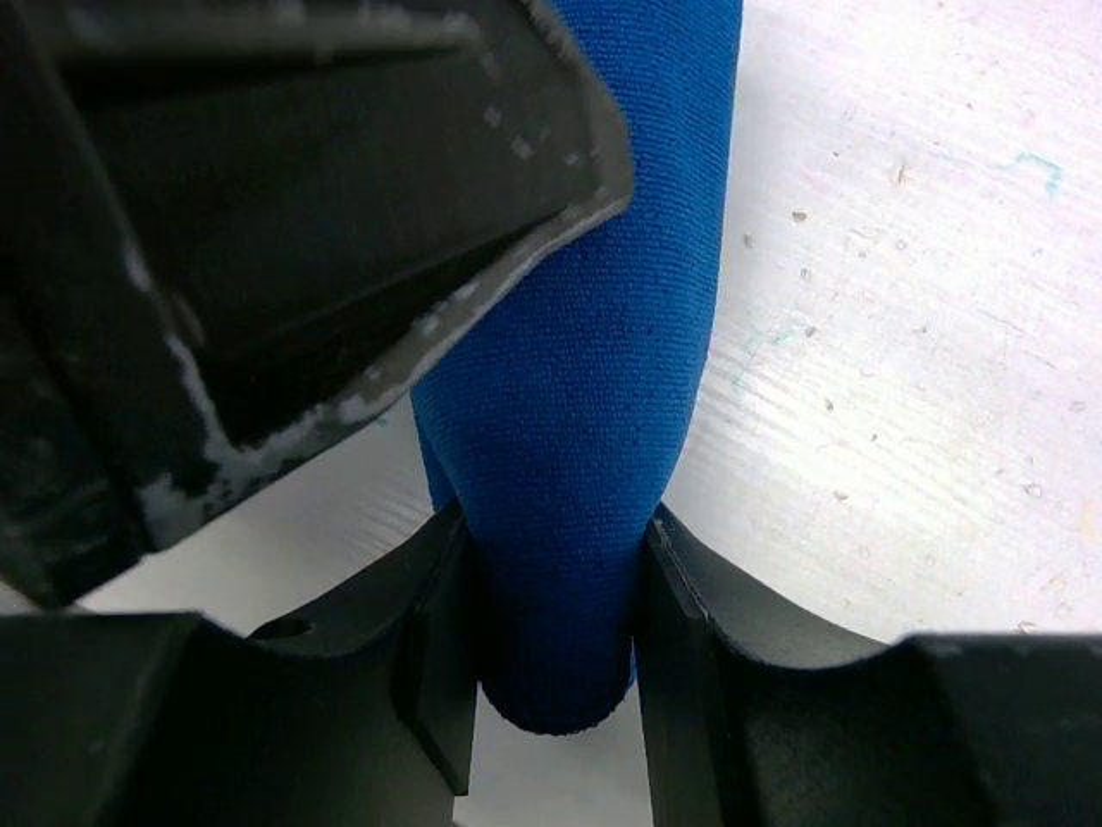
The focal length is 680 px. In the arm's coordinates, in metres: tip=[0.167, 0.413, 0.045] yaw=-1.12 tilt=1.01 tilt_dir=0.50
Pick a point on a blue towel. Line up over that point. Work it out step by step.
Blue towel: at (553, 421)
Going straight down, the gripper lands at: (558, 505)
Error right in the picture ≈ 0.003 m
Error up in the picture ≈ 0.013 m
Picture right, in the arm's axes = (cos(yaw), sin(yaw)) = (cos(-1.12), sin(-1.12)) = (0.436, -0.900)
Picture up, in the arm's axes = (-sin(yaw), cos(yaw)) = (0.900, 0.436)
Move = error right · picture right + error up · picture up = 0.003 · (0.436, -0.900) + 0.013 · (0.900, 0.436) = (0.013, 0.003) m
Target = tip + move = (0.167, 0.413) + (0.013, 0.003) = (0.180, 0.416) m
Length of the move = √(0.013² + 0.003²) = 0.013 m
Lined up already (within 0.02 m)? 0.013 < 0.02, so yes
